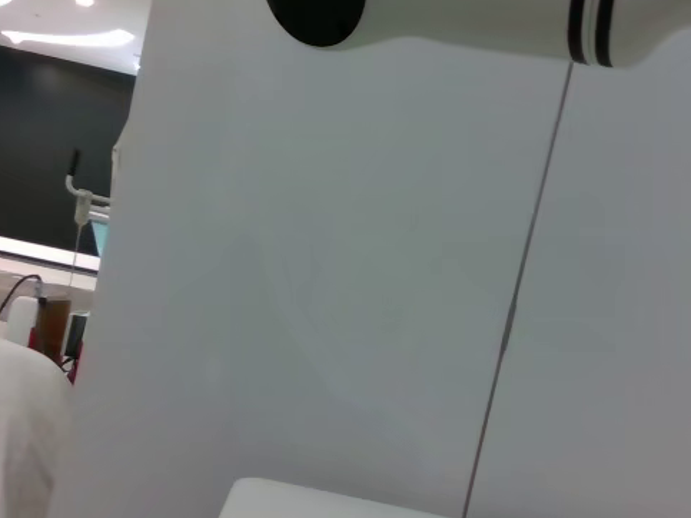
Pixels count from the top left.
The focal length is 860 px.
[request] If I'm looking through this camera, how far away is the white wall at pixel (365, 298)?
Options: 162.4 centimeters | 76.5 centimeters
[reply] 76.5 centimeters
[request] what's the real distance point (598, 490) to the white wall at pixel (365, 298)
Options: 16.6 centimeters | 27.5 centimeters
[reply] 27.5 centimeters
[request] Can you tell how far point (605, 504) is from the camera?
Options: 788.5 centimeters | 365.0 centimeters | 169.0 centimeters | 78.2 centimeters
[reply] 78.2 centimeters
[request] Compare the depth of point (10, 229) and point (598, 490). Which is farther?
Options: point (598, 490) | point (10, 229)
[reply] point (10, 229)
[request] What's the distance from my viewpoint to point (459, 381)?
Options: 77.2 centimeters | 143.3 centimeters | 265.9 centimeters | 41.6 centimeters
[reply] 77.2 centimeters
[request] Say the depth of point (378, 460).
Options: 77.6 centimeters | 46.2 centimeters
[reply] 77.6 centimeters
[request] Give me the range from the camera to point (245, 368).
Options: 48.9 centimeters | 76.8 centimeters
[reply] 76.8 centimeters
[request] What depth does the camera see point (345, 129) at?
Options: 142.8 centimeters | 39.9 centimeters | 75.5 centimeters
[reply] 75.5 centimeters
